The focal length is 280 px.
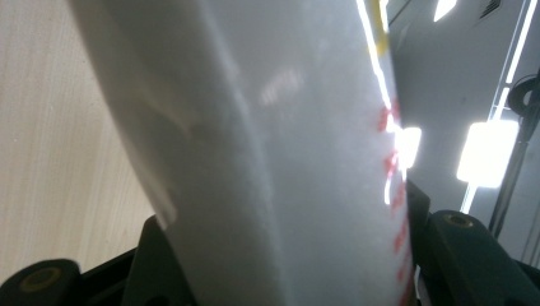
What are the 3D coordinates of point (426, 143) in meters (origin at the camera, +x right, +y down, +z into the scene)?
(1.181, -0.071, 2.078)

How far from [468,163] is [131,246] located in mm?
2145

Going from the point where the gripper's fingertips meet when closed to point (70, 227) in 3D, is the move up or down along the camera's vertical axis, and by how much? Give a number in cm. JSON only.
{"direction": "down", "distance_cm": 5.1}

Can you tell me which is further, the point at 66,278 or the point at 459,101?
the point at 459,101

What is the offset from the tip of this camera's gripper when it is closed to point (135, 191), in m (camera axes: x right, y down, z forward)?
(-0.154, 0.036, 0.187)

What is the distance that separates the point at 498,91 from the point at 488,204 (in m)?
0.73

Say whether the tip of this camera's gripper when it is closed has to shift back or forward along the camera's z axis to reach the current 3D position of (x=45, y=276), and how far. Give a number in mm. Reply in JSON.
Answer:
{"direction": "back", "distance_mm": 54}

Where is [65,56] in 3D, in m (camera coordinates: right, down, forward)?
(-0.129, -0.061, 0.173)

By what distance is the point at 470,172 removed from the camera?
1841 mm

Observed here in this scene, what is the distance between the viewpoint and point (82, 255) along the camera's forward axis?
0.23 m

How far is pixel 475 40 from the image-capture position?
182.6 cm

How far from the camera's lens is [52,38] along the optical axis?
0.16 m

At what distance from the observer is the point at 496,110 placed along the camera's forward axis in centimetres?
173.4

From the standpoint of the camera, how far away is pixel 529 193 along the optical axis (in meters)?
1.67

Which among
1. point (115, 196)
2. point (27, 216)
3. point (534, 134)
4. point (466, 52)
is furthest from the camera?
point (466, 52)

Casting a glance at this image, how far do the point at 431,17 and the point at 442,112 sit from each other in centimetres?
72.2

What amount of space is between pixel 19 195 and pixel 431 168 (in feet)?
7.60

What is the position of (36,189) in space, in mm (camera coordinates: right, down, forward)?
(-148, 23, 175)

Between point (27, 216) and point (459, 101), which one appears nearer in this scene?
point (27, 216)

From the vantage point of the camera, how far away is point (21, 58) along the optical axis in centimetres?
14.8

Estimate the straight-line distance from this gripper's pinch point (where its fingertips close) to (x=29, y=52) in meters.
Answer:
0.16

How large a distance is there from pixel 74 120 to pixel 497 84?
2233 mm

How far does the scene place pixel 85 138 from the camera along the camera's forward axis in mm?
207

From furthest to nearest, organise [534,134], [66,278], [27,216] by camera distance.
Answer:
[534,134] → [27,216] → [66,278]

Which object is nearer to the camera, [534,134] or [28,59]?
[28,59]

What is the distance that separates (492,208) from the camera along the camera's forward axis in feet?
5.86

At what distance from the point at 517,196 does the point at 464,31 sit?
3.728 ft
